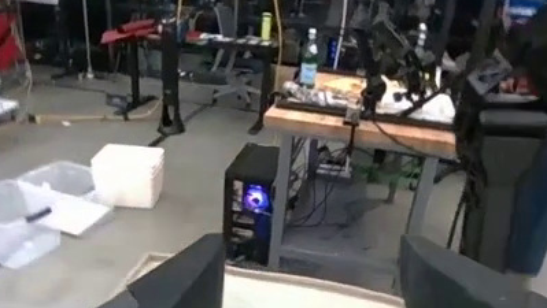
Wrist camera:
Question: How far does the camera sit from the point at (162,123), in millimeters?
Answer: Roughly 3893 millimeters from the viewpoint.

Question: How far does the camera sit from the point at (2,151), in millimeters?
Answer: Roughly 3245 millimeters from the viewpoint.

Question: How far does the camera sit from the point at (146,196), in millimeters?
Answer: Roughly 2624 millimeters from the viewpoint.

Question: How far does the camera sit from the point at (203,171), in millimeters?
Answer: Roughly 3195 millimeters from the viewpoint.

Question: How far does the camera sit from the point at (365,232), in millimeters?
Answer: Roughly 2208 millimeters from the viewpoint.

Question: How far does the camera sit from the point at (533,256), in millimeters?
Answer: Roughly 2121 millimeters from the viewpoint.

